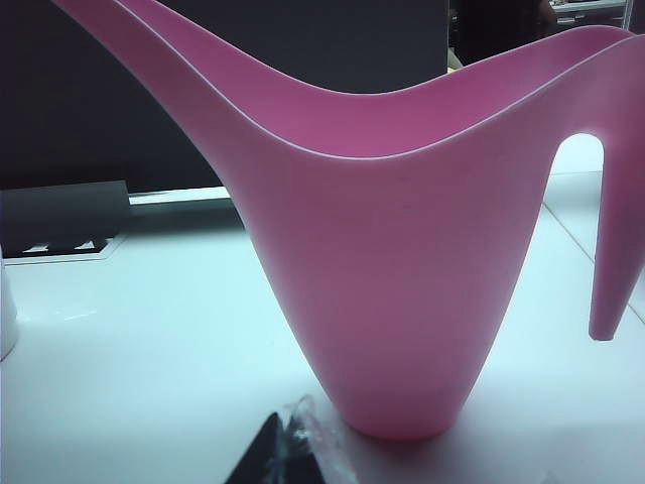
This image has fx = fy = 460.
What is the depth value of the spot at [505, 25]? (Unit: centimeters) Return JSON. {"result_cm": 292.7}
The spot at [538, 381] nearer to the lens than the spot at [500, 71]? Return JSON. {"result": false}
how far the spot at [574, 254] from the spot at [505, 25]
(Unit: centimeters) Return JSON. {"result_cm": 298.7}
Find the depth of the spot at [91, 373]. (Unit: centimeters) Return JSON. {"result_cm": 35.7}
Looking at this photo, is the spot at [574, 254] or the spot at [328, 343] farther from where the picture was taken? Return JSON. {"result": "spot at [574, 254]"}
